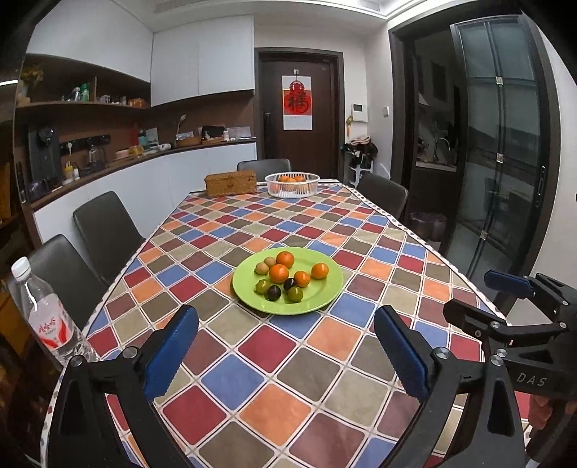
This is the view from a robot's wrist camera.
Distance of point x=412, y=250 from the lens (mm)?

559 millimetres

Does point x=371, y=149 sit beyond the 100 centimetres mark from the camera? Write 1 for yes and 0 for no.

1

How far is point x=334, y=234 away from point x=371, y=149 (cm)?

187 centimetres

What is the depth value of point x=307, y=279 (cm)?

43 centimetres

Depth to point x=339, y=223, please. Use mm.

722 millimetres

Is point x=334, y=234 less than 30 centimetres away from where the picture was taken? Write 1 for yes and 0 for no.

0

